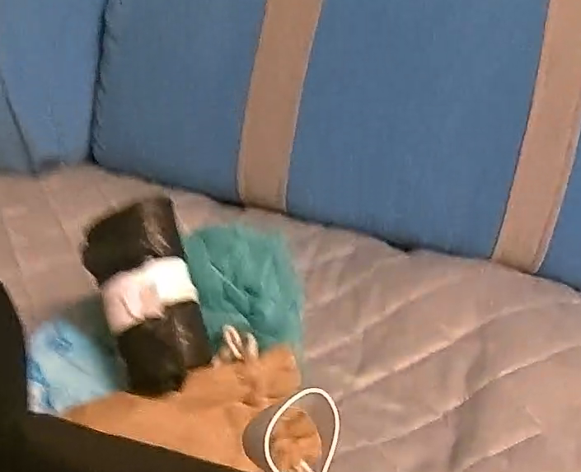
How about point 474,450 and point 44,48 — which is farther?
point 44,48

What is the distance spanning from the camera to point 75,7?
20.89 inches

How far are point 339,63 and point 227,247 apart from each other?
216 millimetres

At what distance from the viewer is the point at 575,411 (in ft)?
1.103

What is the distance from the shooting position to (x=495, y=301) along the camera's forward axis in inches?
16.21

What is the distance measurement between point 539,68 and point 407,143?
0.116 m

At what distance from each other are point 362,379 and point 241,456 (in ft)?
0.376

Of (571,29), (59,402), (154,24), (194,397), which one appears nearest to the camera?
(194,397)

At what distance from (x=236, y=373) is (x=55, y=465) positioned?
0.092m

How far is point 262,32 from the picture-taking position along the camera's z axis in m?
0.473

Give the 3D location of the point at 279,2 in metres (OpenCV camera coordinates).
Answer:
(-0.009, -0.187, 0.466)

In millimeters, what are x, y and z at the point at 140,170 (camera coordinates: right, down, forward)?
(-135, -62, 550)

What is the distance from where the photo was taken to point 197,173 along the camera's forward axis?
0.523m

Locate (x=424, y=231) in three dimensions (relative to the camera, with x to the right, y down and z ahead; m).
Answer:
(0.104, -0.006, 0.476)

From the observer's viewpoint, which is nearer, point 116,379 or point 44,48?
point 116,379

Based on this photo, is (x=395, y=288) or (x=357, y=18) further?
(x=357, y=18)

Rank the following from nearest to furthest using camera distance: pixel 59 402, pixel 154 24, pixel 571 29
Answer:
pixel 59 402, pixel 571 29, pixel 154 24

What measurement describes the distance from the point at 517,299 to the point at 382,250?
110mm

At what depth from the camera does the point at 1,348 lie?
219 mm

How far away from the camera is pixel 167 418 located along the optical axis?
0.257 metres

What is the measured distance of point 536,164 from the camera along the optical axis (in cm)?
43.6

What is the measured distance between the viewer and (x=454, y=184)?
0.457 m

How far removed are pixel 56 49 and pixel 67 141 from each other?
9.0 centimetres
